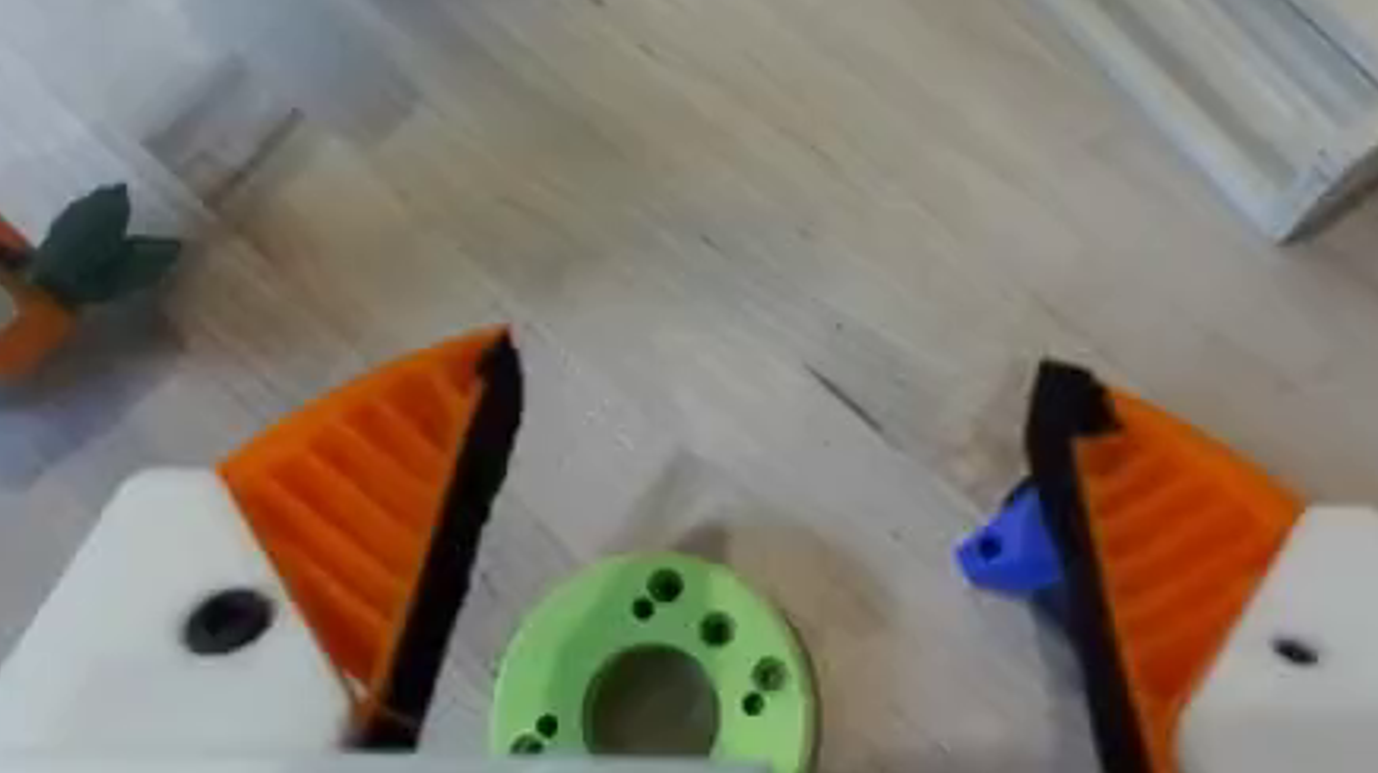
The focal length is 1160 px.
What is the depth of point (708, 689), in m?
0.331
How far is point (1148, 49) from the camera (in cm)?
38.9
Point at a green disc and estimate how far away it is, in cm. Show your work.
Pixel: (647, 606)
Opposite edges: (516, 633), (816, 712)
Size in the image = √((816 − 516)² + (712 − 633)²) = 310 px
Actual size ≈ 8.6 cm
Distance = focal length × actual size ÷ size in the image = 1160 × 8.6 ÷ 310 = 32.2 cm
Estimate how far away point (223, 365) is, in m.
0.377
